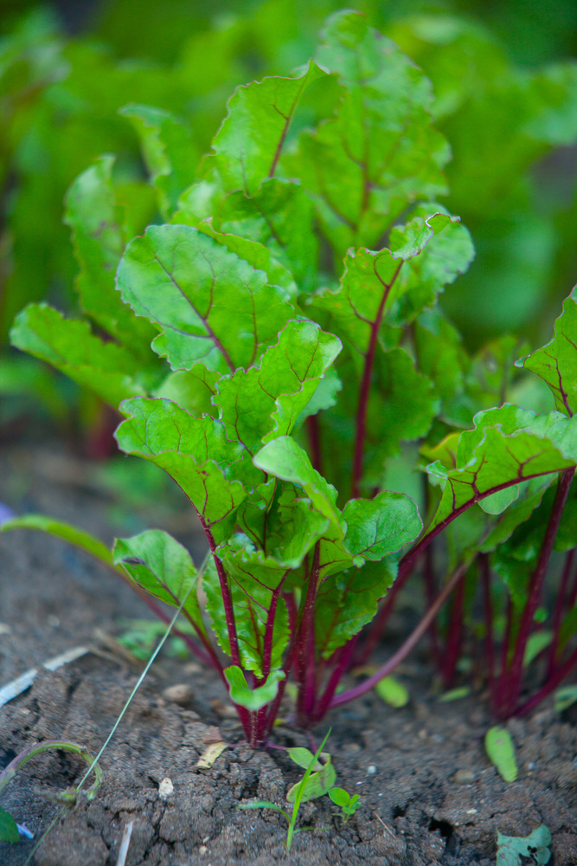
<question>I'm curious how wide the green sprout in soil at pixel x=308, y=787 is.</question>
<answer>0.9 inches</answer>
<question>For the green leaf at pixel x=370, y=137, is its width over 4 inches? (yes/no)</question>
<answer>no</answer>
<question>what depth is the green sprout in soil at pixel x=308, y=787 at</question>
<answer>11.1 inches</answer>
